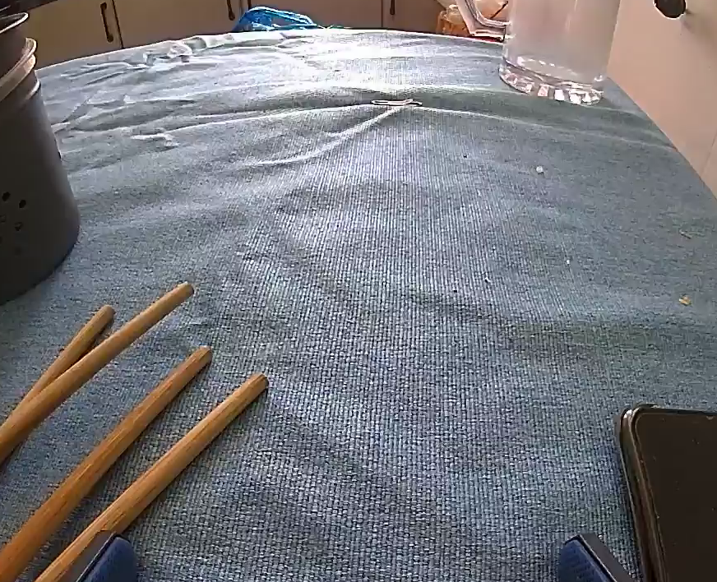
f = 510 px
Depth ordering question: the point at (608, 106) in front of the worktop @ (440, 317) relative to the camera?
Nope
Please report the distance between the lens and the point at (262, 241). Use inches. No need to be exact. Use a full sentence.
The distance from the camera to the point at (262, 241) is 7 in.
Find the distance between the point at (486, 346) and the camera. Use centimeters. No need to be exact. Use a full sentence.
The point at (486, 346) sits 15 cm from the camera.
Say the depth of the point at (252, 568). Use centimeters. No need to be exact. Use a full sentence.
The point at (252, 568) appears at a camera distance of 10 cm.
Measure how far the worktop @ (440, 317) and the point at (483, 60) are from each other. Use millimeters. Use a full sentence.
The estimated distance from the point at (483, 60) to the worktop @ (440, 317) is 313 mm.
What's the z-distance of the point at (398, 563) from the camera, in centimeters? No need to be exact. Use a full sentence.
The estimated depth of the point at (398, 563) from the camera is 10 cm.
